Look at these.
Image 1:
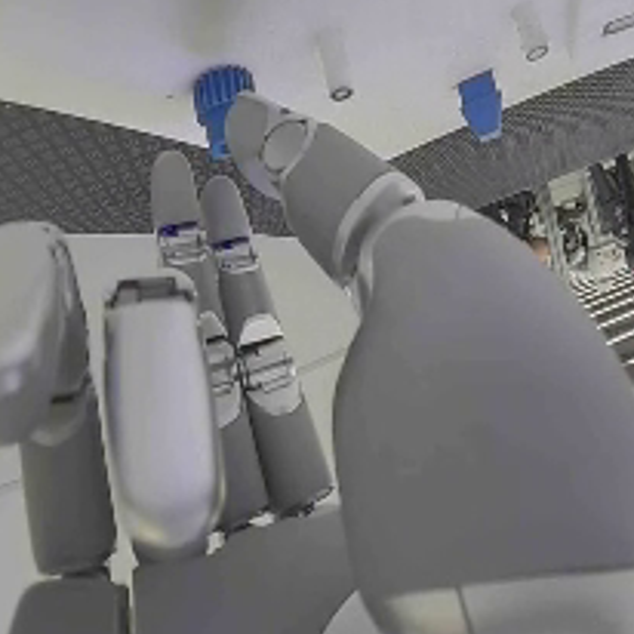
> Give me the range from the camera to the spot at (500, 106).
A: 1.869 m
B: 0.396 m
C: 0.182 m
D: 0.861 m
C
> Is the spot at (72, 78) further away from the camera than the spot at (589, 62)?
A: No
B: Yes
A
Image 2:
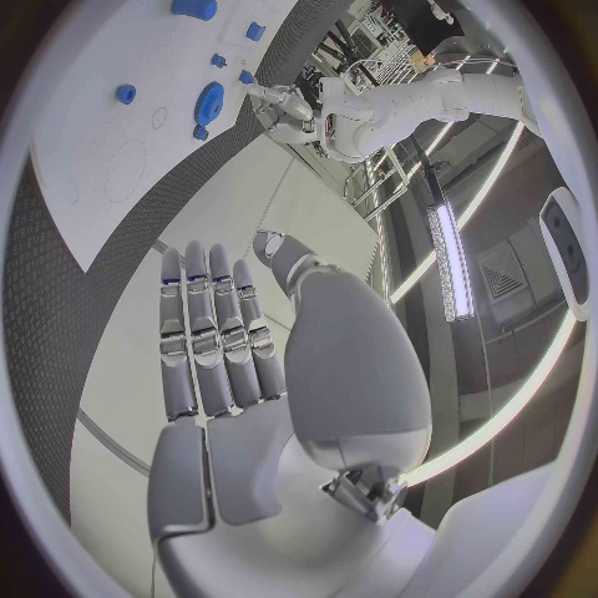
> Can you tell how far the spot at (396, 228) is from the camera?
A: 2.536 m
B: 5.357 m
A
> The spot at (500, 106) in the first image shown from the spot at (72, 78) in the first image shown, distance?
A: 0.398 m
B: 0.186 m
B
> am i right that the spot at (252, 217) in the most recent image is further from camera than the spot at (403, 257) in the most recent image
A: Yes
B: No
B
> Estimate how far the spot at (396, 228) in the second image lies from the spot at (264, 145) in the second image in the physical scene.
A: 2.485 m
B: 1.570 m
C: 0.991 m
A
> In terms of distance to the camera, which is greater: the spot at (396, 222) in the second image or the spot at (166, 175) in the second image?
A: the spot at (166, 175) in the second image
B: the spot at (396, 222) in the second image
B
